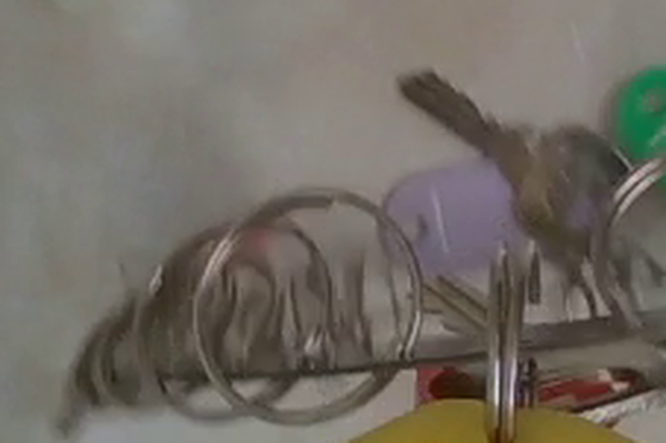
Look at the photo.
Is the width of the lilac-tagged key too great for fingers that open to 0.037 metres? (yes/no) no
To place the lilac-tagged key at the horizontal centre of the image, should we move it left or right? left
